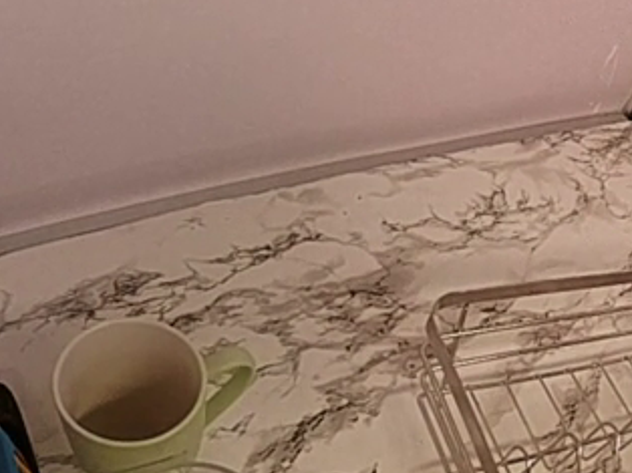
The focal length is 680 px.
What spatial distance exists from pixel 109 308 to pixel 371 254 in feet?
0.729

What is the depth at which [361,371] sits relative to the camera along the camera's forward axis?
0.489 metres

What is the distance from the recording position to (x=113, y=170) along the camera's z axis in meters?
0.565

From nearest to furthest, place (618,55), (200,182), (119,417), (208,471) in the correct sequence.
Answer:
(119,417)
(208,471)
(200,182)
(618,55)

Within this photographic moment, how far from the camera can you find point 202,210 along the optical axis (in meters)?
0.585

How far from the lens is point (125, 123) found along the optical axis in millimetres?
540

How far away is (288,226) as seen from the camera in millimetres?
586

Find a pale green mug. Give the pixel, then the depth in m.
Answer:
(133,401), 0.388 m

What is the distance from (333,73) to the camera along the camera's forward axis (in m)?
0.603

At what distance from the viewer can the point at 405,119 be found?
2.262 ft

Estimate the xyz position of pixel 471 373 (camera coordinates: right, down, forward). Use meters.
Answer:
(0.119, 0.104, 0.502)

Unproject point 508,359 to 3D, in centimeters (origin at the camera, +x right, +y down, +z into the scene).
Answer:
(15.2, 9.6, 51.7)

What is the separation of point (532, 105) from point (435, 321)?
36.3cm

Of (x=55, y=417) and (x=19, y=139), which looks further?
(x=19, y=139)

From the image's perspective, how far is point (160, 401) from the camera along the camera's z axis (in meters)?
0.385

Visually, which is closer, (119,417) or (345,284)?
(119,417)

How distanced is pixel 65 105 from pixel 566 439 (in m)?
0.459

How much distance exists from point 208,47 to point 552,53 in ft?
1.340
